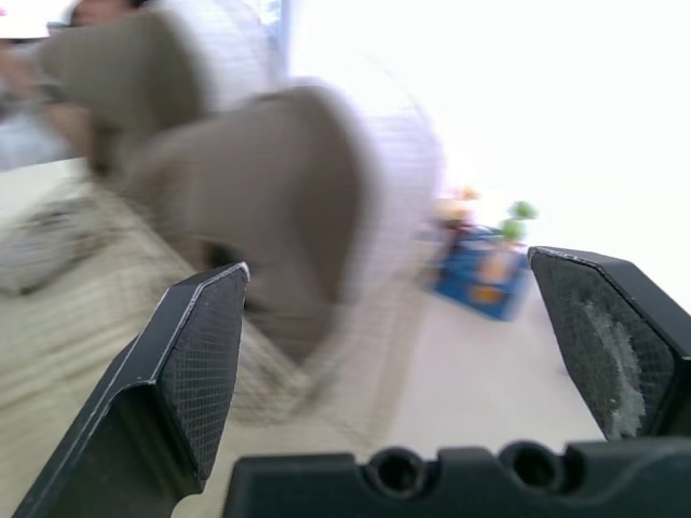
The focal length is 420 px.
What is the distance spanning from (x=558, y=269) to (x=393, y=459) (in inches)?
2.30

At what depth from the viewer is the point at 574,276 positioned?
0.275 ft

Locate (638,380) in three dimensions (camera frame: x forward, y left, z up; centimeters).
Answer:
(6.5, -4.6, -1.9)

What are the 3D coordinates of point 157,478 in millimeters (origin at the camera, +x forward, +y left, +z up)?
(64, 30, -34)

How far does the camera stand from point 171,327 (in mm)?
68

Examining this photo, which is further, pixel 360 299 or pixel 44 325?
pixel 44 325

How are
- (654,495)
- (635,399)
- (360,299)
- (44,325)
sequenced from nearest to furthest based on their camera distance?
(654,495) < (635,399) < (360,299) < (44,325)

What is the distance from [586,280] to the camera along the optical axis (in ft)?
0.260

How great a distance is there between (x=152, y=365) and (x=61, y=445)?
14mm

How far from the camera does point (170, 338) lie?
65 millimetres

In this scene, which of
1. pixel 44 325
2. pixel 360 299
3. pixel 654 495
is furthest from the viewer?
pixel 44 325

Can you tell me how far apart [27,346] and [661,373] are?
45.7 centimetres

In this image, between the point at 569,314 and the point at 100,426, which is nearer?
the point at 100,426

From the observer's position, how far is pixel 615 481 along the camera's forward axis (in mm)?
46

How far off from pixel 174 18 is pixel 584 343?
10.01 inches

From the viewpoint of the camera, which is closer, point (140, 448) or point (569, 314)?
point (140, 448)

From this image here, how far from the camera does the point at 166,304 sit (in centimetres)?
7.3

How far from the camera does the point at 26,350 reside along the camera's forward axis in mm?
366

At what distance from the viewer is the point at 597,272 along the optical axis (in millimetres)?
76

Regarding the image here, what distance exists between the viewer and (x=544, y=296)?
0.318 feet

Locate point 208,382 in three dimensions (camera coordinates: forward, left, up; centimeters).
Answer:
(7.7, 2.6, -2.3)

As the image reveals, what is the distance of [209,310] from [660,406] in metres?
0.076
